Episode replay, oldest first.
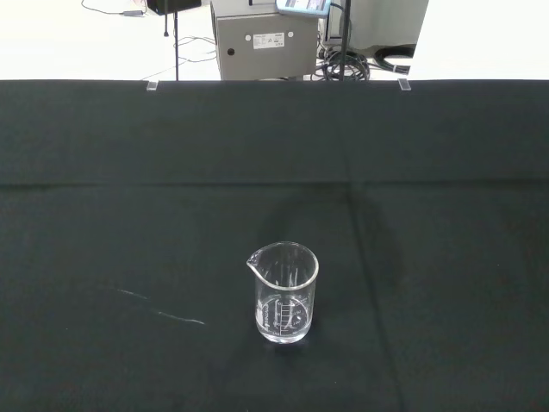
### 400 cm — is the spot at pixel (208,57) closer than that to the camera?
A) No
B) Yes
B) Yes

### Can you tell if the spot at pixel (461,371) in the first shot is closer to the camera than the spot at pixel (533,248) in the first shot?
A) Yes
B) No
A) Yes

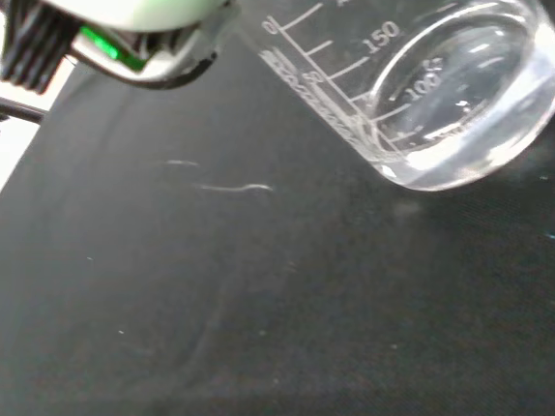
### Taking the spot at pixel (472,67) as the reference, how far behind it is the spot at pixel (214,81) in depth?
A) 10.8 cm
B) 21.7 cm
B) 21.7 cm

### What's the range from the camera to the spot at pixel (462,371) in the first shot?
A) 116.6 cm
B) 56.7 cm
B) 56.7 cm

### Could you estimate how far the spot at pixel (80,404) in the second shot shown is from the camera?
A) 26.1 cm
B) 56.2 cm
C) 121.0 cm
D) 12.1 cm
A) 26.1 cm

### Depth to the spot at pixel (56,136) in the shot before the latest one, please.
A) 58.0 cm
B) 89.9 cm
B) 89.9 cm

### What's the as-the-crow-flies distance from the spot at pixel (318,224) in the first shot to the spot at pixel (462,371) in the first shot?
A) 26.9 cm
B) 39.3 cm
A) 26.9 cm

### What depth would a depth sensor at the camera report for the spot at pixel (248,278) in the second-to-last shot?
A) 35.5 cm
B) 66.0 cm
B) 66.0 cm

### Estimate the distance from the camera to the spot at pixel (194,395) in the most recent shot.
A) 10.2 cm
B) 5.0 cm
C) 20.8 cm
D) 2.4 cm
C) 20.8 cm

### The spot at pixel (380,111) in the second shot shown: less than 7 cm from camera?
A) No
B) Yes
A) No

